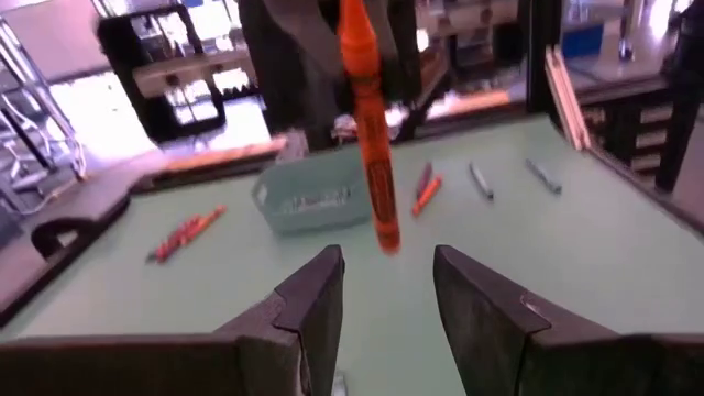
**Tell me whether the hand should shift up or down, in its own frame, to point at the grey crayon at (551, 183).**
down

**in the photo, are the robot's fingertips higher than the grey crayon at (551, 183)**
no

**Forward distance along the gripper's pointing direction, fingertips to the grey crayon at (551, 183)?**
30 centimetres

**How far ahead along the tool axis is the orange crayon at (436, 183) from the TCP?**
35 centimetres

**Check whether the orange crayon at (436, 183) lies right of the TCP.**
yes

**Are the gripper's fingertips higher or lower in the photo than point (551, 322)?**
higher

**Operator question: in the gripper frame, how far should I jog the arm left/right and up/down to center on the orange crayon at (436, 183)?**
right by 9 centimetres, down by 8 centimetres

